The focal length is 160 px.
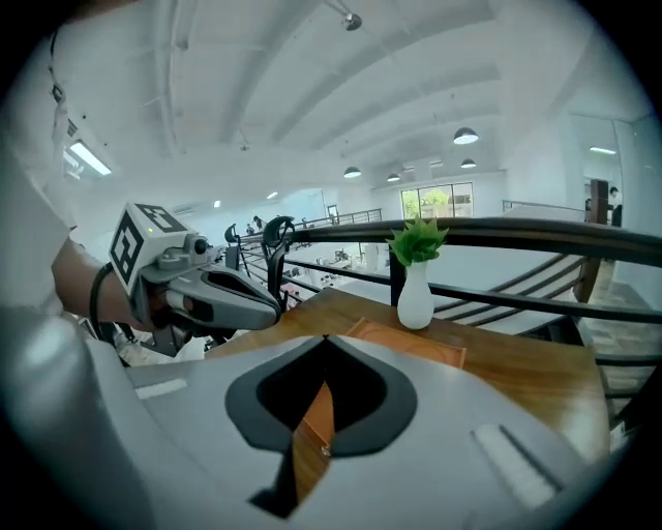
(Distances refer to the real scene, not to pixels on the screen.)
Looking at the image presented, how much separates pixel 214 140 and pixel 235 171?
1.08m

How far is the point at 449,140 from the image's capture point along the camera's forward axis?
354.8 cm

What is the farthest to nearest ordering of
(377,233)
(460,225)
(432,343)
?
(377,233)
(460,225)
(432,343)

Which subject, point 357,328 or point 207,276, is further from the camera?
point 357,328

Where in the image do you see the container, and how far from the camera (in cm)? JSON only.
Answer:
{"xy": [409, 343], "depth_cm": 30.4}

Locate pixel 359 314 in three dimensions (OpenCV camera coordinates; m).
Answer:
(0.116, 0.190, 0.550)

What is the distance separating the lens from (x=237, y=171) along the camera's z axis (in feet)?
12.72

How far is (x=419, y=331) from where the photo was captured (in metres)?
0.40

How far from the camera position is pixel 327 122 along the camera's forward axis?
333.1 centimetres

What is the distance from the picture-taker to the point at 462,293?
0.42 meters

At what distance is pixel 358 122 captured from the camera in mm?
3361

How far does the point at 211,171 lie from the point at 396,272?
5.25 metres

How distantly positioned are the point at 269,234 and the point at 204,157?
4716 millimetres

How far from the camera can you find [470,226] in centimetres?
33.7

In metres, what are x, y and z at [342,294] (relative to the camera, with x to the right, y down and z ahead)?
(0.071, 0.149, 0.707)

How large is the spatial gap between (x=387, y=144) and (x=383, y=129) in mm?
826

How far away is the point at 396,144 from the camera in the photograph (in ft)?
14.09

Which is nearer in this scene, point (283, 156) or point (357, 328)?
point (357, 328)
